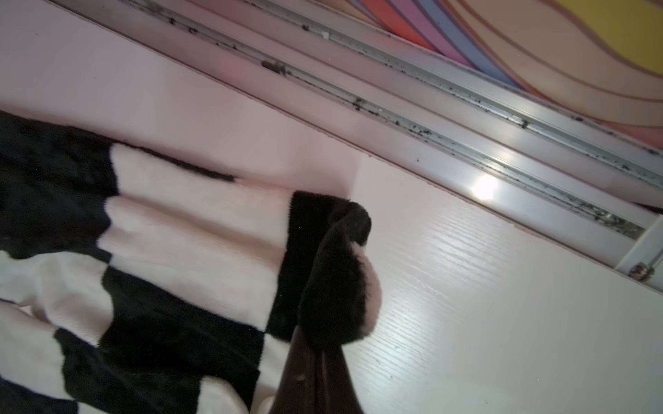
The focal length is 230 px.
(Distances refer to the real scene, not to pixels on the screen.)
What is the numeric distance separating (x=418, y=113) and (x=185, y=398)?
30.9 centimetres

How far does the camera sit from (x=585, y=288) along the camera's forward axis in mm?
155

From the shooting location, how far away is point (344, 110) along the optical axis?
0.17m

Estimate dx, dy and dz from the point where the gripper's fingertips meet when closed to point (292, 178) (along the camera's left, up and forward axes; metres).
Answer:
(0.025, 0.070, 0.075)

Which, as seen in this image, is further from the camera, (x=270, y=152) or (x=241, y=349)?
(x=241, y=349)

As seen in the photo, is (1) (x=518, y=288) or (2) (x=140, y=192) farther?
(2) (x=140, y=192)

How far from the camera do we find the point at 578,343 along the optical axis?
0.537 ft

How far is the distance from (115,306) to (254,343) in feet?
0.47

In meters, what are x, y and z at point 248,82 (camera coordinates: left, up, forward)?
(0.059, 0.089, 0.179)

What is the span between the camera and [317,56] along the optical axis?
0.599 ft

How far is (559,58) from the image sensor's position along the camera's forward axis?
16.1 cm

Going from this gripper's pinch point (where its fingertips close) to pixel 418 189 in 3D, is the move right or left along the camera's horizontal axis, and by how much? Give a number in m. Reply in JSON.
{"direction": "right", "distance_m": 0.063}

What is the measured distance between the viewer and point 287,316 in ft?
0.63

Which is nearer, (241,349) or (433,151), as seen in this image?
(433,151)

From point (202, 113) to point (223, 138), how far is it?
23 mm

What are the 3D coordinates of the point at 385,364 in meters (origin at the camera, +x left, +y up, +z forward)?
(-0.050, -0.121, 0.191)

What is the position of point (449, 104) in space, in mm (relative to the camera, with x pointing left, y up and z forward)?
(-95, 73, 177)

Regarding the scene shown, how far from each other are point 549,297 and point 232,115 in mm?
253

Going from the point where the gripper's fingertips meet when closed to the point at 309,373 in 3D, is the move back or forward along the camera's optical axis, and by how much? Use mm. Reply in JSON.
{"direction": "back", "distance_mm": 25}

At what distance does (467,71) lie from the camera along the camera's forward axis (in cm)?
17.7

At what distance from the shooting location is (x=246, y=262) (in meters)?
0.19

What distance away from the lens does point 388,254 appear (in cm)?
17.1

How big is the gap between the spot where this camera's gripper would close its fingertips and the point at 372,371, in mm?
131

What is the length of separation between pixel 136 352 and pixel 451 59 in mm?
360
